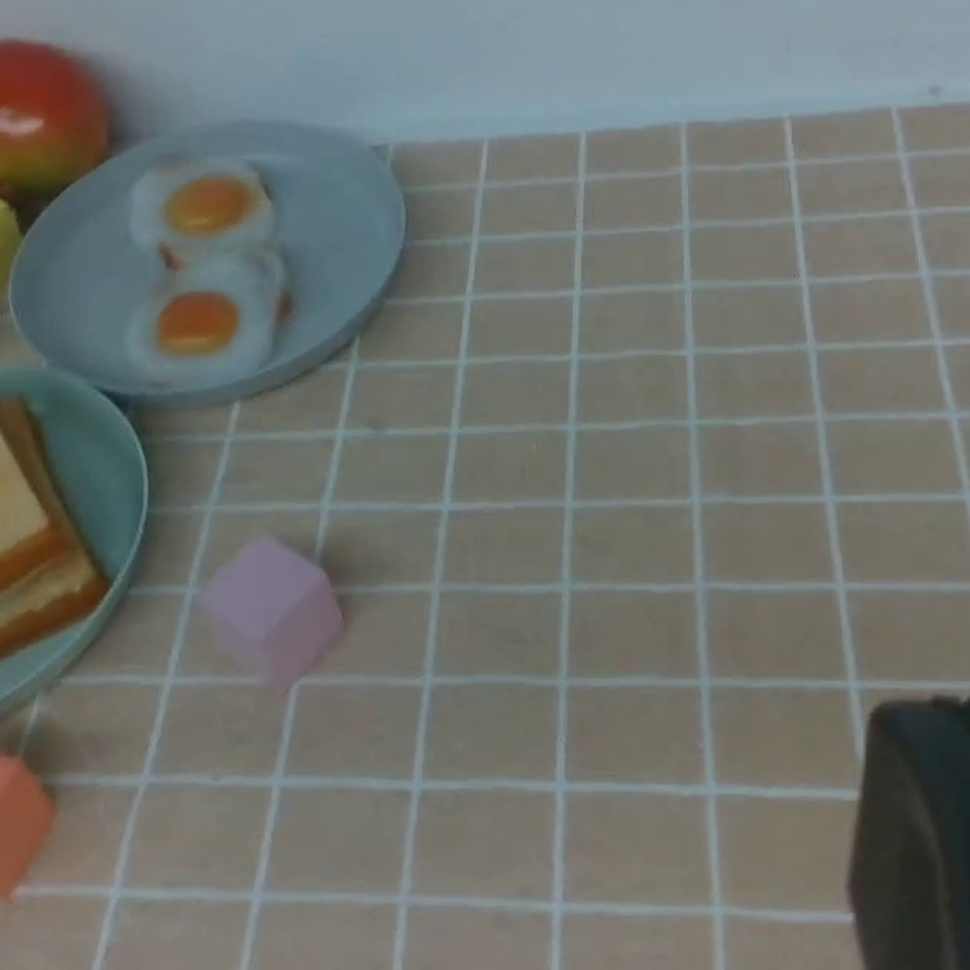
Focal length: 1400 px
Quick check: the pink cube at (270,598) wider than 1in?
Yes.
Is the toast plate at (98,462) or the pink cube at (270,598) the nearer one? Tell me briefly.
The pink cube is in front.
